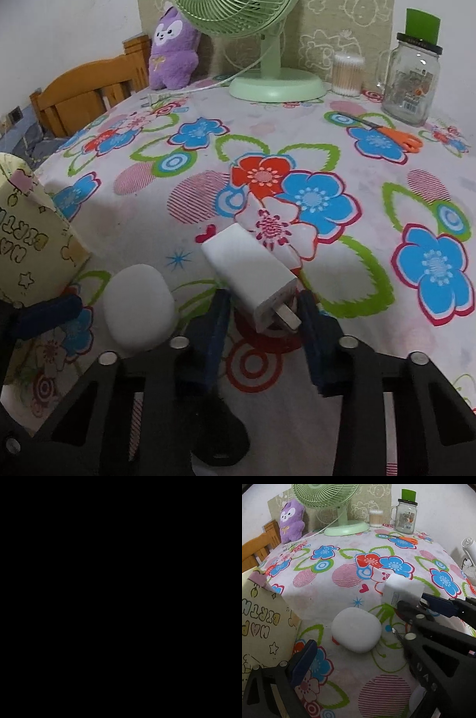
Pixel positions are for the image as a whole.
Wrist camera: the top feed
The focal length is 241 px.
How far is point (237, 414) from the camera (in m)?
0.097
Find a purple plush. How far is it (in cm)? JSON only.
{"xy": [173, 49], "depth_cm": 35.3}
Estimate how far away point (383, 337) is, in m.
0.118
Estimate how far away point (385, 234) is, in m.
0.163
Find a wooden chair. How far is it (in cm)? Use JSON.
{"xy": [86, 94], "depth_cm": 56.5}
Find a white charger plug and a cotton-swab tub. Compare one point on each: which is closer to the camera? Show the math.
White charger plug: pixel (251, 278), depth ≈ 10.7 cm
Cotton-swab tub: pixel (348, 74), depth ≈ 32.0 cm
Comparison: 10.7 < 32.0
Answer: white charger plug
